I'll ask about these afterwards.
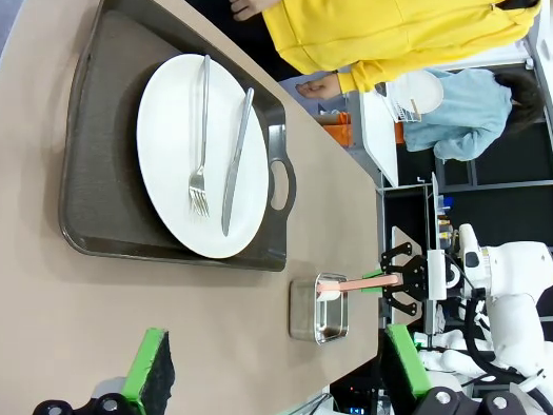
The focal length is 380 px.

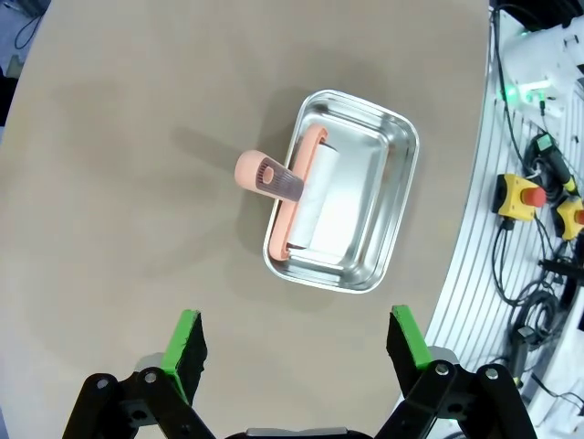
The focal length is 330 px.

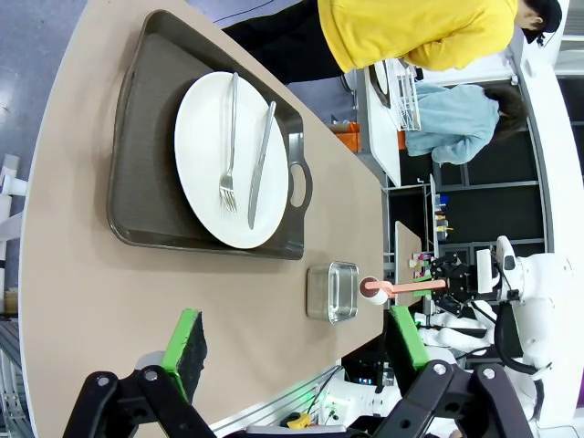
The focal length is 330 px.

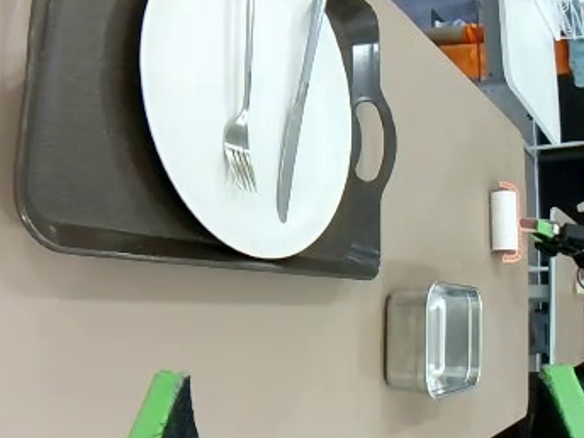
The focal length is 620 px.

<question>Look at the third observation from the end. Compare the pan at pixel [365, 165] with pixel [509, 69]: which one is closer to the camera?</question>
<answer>Looking at the pan at pixel [365, 165] and pixel [509, 69], what sits nearer the lens is the pan at pixel [365, 165].</answer>
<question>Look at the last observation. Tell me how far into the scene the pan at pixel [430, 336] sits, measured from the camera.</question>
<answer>Along the camera's viewing axis, the pan at pixel [430, 336] is 621 millimetres out.</answer>
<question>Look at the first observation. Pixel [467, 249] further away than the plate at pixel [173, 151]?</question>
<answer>yes</answer>
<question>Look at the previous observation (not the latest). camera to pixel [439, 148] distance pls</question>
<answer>The camera sees pixel [439, 148] at a depth of 1907 millimetres.</answer>
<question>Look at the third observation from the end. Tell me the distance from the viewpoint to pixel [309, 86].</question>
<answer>Judging by eye, pixel [309, 86] is 345 millimetres from the camera.</answer>
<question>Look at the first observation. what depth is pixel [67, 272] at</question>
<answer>The distance between the camera and pixel [67, 272] comes out to 297 millimetres.</answer>
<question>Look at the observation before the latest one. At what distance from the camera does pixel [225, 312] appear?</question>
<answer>The z-distance from the camera to pixel [225, 312] is 448 millimetres.</answer>
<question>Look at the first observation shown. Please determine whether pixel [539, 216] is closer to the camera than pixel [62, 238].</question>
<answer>no</answer>
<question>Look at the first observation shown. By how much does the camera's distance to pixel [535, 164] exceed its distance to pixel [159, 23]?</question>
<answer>Pixel [535, 164] is farther from the camera than pixel [159, 23] by 3492 millimetres.</answer>
